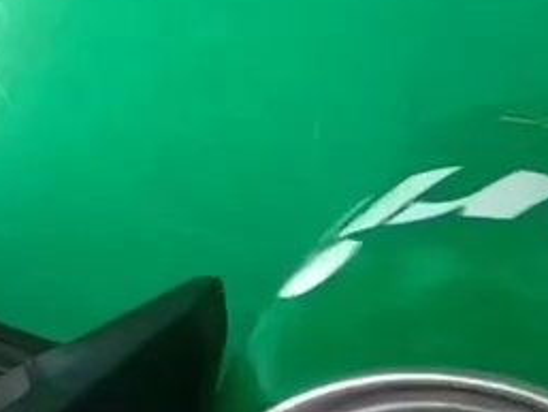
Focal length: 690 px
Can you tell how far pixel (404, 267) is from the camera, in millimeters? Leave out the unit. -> 68
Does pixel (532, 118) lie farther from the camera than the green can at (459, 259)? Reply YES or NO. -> YES.
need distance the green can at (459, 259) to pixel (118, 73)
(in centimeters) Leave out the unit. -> 14.4
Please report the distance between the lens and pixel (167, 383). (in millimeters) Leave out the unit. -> 90
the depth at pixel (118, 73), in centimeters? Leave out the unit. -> 19.2
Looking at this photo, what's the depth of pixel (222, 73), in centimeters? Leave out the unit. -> 18.2
